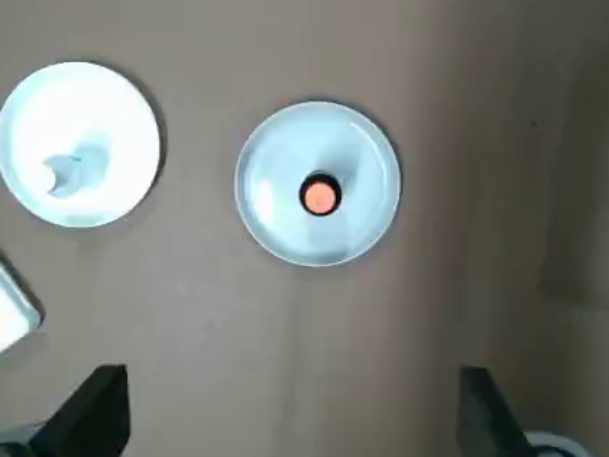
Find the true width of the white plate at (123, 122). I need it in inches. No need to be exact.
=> 7 inches
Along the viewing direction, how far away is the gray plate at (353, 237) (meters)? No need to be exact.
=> 0.64 meters
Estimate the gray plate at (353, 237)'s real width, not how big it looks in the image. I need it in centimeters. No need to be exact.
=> 19 centimeters
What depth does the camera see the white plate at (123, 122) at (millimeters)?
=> 626 millimeters
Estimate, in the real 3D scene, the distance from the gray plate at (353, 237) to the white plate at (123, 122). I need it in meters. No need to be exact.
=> 0.29 meters
